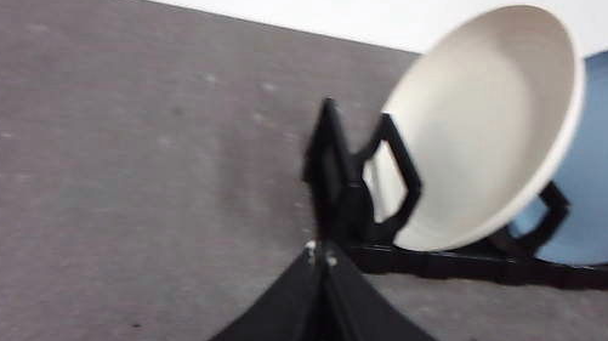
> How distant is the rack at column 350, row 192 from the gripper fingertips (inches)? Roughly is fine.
I'd put it at 9 in.
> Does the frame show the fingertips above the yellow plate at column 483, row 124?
No.
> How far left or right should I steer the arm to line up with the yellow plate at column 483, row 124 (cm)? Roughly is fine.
13 cm to the right.
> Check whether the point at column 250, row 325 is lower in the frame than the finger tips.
Yes.
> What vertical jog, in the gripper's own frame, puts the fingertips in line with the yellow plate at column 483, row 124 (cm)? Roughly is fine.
You'd move 6 cm down.
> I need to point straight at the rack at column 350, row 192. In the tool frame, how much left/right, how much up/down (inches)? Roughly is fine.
It's 1 in to the right and 3 in down.
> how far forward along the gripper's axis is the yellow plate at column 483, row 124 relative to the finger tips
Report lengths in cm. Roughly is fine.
29 cm along the approach axis.
